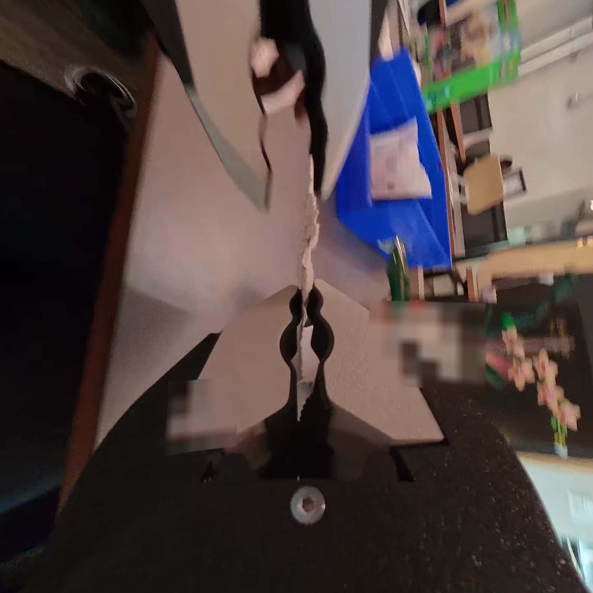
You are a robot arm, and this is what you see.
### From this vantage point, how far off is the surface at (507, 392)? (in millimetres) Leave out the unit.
343

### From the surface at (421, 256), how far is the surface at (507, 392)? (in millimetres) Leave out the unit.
244

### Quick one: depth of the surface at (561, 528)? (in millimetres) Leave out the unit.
3136

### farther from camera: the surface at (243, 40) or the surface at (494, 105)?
surface at (494, 105)

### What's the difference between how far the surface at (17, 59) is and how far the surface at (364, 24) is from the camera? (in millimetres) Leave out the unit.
593

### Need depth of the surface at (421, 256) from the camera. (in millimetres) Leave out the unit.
487

